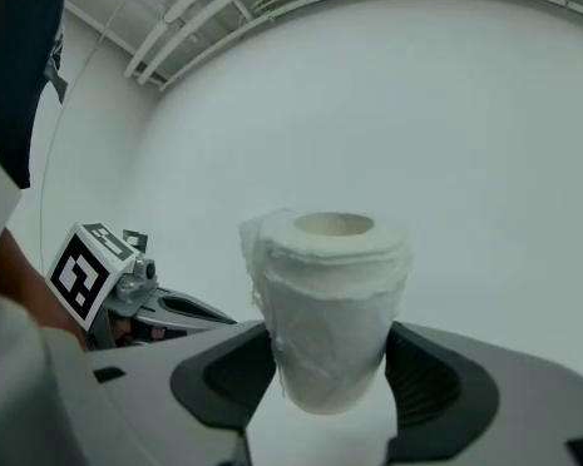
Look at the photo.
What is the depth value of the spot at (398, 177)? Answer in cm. 35.9
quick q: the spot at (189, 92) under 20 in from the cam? no
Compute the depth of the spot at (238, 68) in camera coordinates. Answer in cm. 86.3
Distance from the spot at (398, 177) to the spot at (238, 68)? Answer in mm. 1090
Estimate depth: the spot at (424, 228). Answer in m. 0.317
